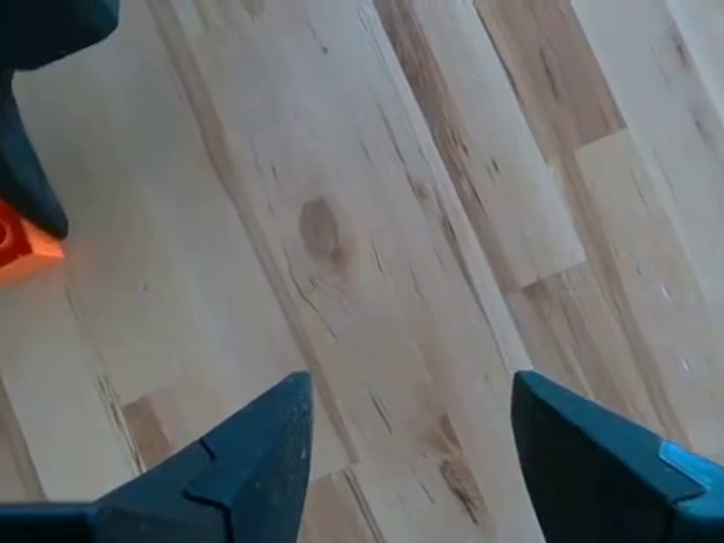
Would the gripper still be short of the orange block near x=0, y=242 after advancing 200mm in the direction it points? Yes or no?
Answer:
No.
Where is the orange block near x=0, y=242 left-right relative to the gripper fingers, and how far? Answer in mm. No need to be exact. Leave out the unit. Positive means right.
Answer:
-157
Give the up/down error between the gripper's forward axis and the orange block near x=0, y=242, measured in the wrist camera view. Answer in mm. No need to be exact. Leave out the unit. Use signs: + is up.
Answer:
+3
